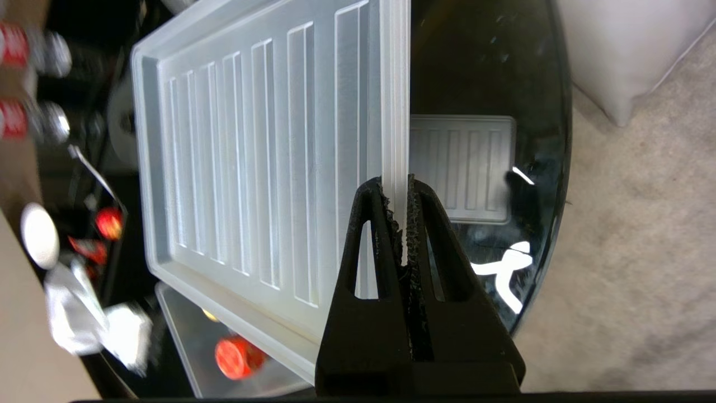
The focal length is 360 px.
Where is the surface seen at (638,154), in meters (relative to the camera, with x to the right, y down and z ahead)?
(0.488, -0.077, 0.617)

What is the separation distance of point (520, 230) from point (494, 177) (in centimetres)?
5.6

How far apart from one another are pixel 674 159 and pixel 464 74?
1.634 ft

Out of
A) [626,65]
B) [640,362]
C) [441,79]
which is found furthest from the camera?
[640,362]

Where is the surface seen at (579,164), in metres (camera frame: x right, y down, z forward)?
(0.410, -0.063, 0.660)

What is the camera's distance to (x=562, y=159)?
0.326 meters

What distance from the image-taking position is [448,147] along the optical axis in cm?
36.0

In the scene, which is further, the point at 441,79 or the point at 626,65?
the point at 626,65

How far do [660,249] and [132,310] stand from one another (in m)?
0.892

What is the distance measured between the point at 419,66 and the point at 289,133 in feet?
0.716

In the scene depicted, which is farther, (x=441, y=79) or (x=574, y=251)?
(x=574, y=251)

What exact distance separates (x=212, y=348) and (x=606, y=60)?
0.708 metres

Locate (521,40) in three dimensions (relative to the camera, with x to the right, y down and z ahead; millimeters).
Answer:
(149, -143, 324)

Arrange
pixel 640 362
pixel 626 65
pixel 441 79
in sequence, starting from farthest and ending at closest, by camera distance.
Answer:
pixel 640 362
pixel 626 65
pixel 441 79

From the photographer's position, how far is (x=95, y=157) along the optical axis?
590 millimetres

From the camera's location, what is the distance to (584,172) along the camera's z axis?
65.6 centimetres

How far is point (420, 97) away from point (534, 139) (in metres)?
0.116

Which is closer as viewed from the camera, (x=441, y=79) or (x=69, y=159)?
(x=441, y=79)

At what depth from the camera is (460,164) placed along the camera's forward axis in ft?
1.171

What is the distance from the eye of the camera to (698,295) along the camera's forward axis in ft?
1.951

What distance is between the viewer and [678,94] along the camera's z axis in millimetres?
587

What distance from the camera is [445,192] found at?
14.30 inches

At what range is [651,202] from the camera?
614mm
